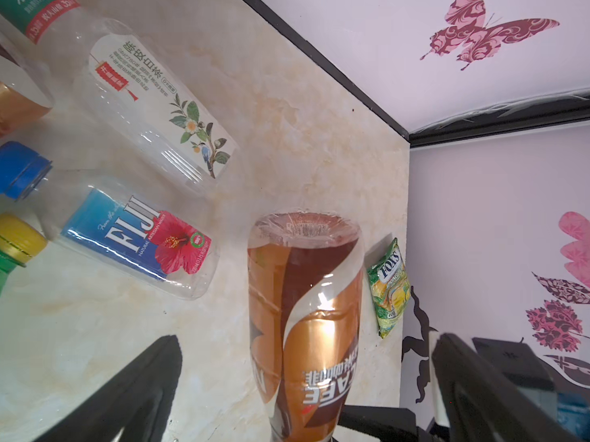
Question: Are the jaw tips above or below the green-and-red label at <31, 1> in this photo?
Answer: Below

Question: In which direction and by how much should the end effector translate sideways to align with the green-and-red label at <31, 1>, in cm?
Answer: 17cm left

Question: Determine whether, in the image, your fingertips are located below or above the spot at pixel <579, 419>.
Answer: Above

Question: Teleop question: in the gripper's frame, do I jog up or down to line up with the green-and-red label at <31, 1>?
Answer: Up

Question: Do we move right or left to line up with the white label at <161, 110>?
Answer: Left

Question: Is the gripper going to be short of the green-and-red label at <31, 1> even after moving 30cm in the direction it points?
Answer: No

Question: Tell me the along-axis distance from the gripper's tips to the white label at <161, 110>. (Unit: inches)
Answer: Around 6in

